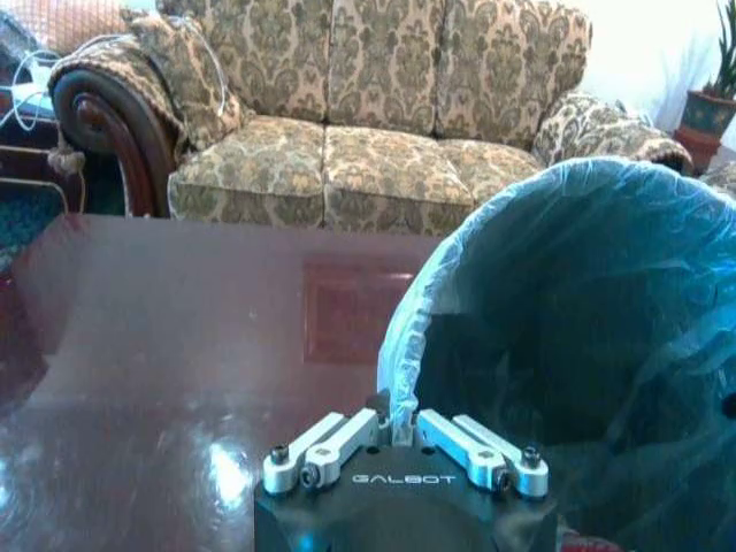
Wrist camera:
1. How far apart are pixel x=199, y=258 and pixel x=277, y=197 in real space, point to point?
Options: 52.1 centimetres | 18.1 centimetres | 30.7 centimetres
52.1 centimetres
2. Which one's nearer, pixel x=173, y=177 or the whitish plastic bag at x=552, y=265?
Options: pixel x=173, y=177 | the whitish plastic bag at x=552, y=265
the whitish plastic bag at x=552, y=265
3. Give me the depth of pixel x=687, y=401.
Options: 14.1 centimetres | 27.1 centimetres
27.1 centimetres
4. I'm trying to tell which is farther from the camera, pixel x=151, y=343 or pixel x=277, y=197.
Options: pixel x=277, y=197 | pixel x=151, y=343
pixel x=277, y=197
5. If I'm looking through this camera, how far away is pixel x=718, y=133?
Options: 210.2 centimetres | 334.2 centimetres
210.2 centimetres
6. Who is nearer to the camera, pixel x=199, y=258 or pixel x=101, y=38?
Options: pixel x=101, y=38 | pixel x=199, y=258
pixel x=199, y=258
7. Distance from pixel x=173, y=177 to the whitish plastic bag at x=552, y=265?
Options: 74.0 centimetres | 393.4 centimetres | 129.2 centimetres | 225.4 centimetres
129.2 centimetres
